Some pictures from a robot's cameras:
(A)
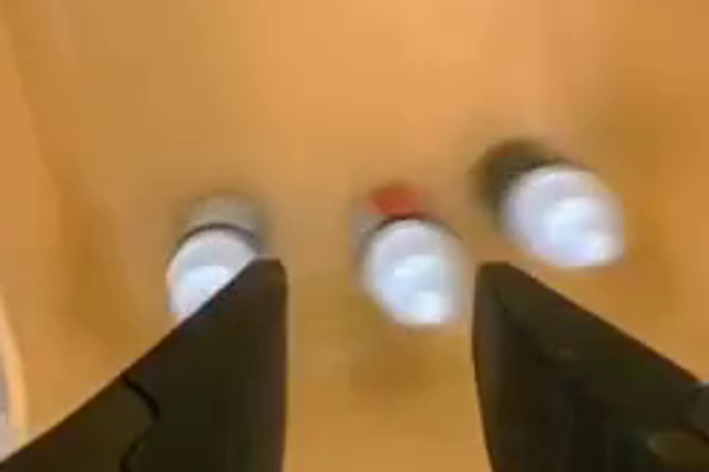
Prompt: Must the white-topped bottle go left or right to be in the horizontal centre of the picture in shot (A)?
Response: left

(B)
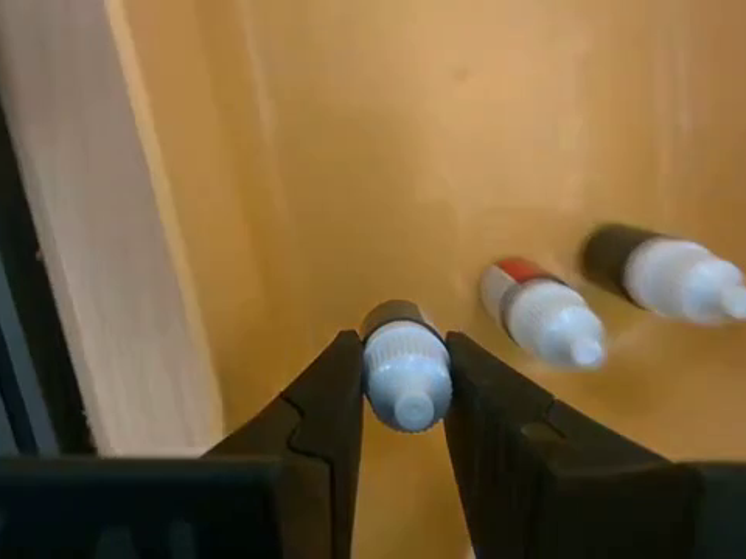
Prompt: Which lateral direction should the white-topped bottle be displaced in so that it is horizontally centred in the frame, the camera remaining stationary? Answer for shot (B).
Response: left

